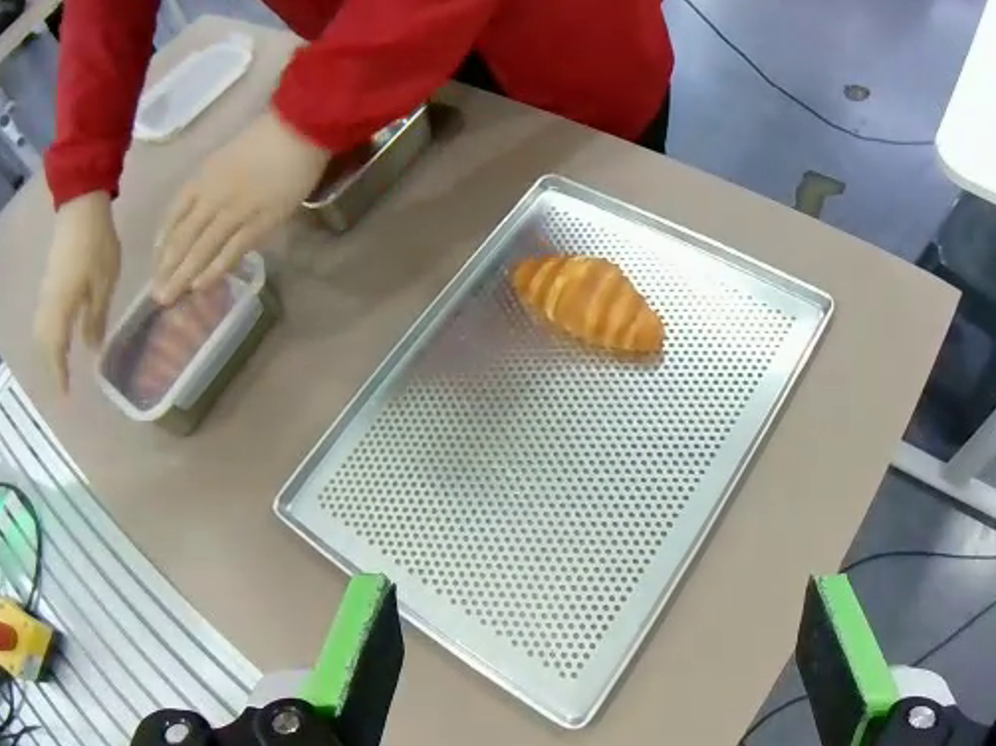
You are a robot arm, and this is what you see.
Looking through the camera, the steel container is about 0.65m away.
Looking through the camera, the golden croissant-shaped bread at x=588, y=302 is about 0.57m away.
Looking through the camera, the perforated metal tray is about 0.54m away.
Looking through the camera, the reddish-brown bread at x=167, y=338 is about 0.60m away.
